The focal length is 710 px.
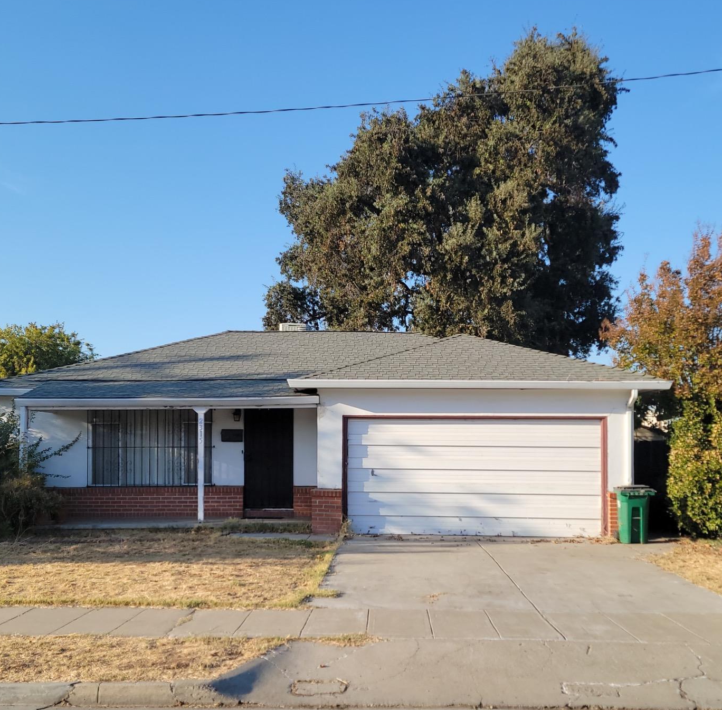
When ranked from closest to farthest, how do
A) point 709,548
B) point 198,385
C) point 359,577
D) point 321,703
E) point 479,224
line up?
point 321,703, point 359,577, point 709,548, point 198,385, point 479,224

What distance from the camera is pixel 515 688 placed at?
5.54m

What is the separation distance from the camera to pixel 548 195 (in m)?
24.9

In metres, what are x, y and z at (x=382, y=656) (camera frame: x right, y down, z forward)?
(0.18, 2.60, 6.18)

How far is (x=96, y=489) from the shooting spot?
1397cm

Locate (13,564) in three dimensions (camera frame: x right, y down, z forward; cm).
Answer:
(-494, 298, 1011)

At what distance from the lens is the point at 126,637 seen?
261 inches

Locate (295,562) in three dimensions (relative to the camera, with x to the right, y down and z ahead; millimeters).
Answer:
(-925, 2941, 10125)

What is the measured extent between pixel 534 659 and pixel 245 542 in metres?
6.58

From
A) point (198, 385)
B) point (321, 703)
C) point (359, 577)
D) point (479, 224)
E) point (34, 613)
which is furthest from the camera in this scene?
point (479, 224)

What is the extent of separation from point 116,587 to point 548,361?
27.5ft

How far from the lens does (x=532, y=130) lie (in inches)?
952

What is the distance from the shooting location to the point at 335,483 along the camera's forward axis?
480 inches

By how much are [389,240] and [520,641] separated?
18164mm

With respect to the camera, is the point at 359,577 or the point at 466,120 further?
the point at 466,120

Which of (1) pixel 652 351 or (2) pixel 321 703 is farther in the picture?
(1) pixel 652 351

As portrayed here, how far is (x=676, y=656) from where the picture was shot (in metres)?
6.30

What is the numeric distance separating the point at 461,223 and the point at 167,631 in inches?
733

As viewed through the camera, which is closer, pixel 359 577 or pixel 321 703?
pixel 321 703

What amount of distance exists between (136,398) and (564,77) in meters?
19.5

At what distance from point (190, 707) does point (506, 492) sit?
7.87 m

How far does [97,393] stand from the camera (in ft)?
43.9

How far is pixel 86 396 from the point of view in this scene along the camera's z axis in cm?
1314
